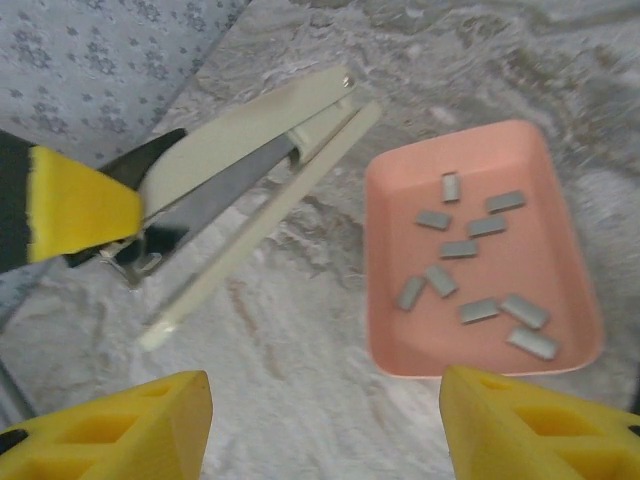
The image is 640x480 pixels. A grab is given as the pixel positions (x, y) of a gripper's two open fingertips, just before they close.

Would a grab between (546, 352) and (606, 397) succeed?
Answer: Yes

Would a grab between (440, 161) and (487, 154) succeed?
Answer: No

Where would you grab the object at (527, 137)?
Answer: [[356, 280], [468, 255]]

